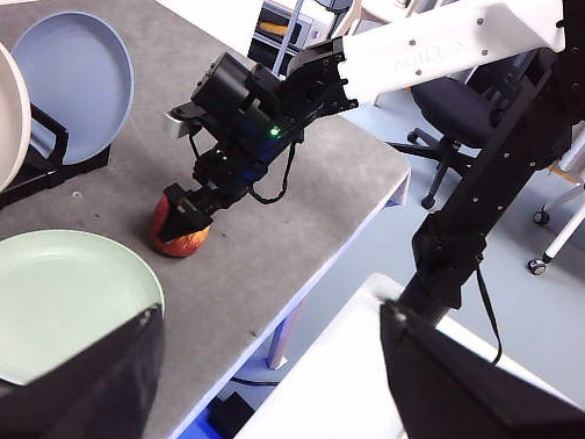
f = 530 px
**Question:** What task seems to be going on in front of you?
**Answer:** Another robot arm seems to be picking up a piece of fruit near a plate.

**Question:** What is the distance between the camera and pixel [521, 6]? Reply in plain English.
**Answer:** Roughly 469 mm.

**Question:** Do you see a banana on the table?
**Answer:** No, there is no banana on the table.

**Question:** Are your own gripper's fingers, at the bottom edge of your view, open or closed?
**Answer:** They are open.

